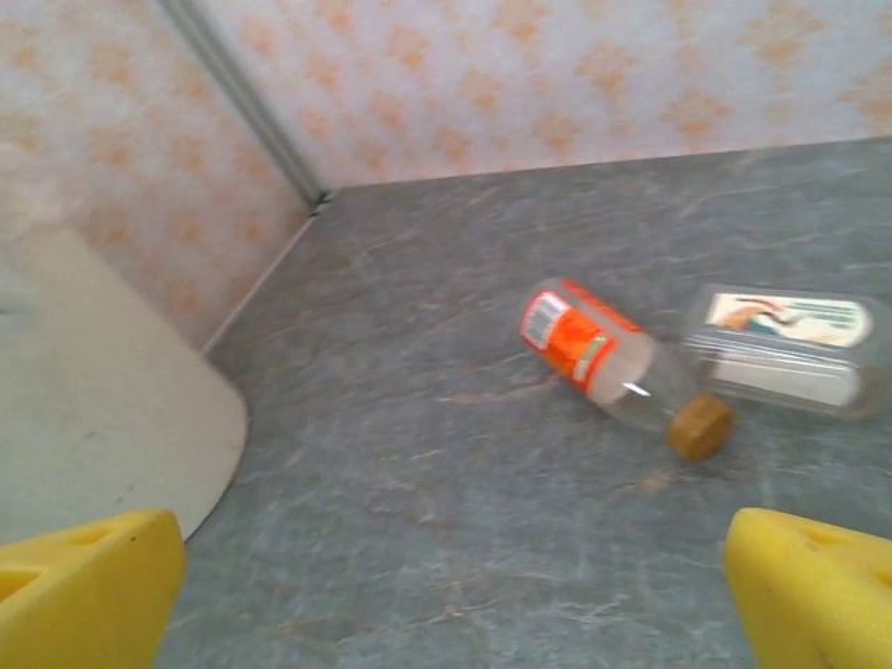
If a laser dot intended for the orange-labelled bottle at x=594, y=342 fell on the white label at x=786, y=377, would the dot be off to the left or right of where it should be?
A) left
B) right
B

If the orange-labelled bottle at x=594, y=342 were turned to face the white label at x=786, y=377, would it be facing to the right or left in the photo?
A) left
B) right
B

